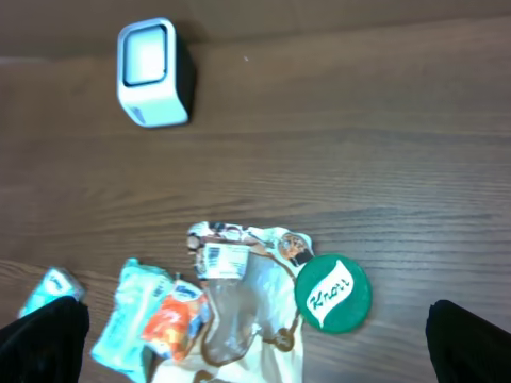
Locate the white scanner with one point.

<152, 71>

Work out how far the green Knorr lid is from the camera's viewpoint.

11.4 in

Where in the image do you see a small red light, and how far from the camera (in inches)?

I can't see the small red light here.

